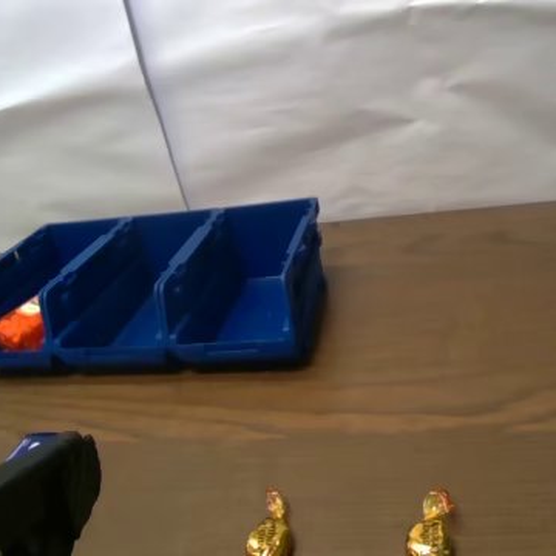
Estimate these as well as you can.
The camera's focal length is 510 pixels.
Input: to reach the gold-wrapped candy located at <434, 527> the gripper should move how much each direction in its frame
(Unit: cm)
Output: right 4.5 cm, then down 14.3 cm, then forward 8.4 cm
Input: Would moving the gripper 50 cm in its pointing direction leave it still before the blue three-compartment tray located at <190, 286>? Yes or no?
Output: no
Input: Is the blue three-compartment tray positioned to the left or right of the gripper in this frame?
Output: left
